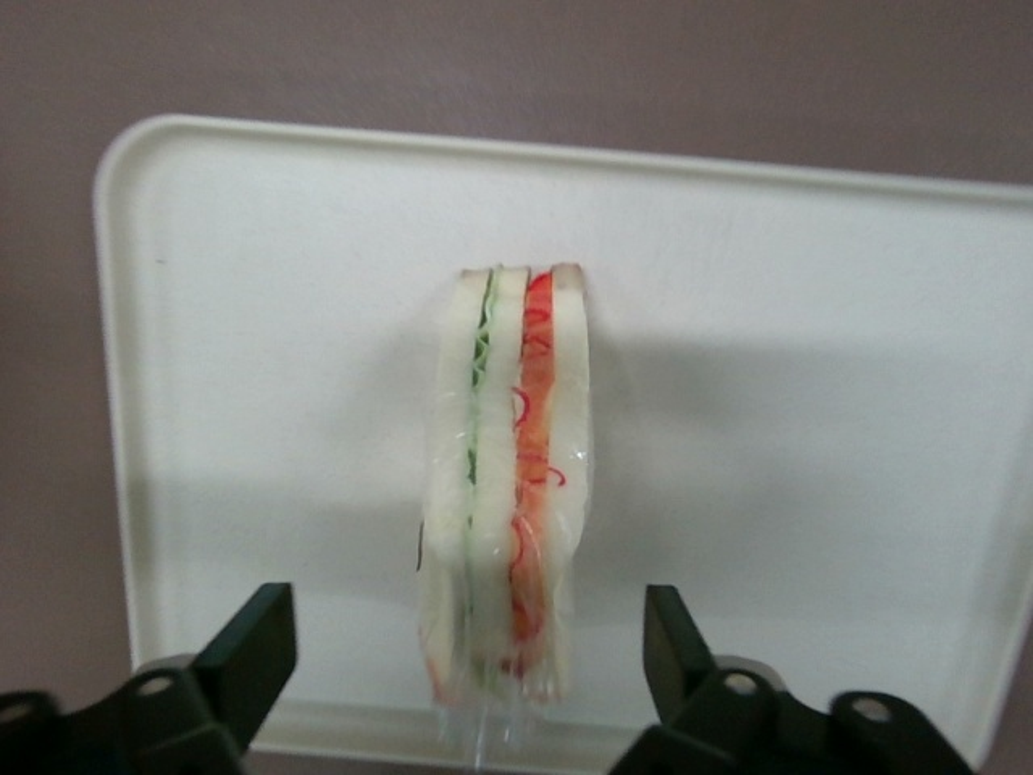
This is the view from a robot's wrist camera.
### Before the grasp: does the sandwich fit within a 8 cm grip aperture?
yes

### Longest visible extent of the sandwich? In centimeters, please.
14.3

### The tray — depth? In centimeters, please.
24.2

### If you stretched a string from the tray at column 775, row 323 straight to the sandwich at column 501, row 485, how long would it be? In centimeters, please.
13.4

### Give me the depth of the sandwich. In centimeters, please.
17.5

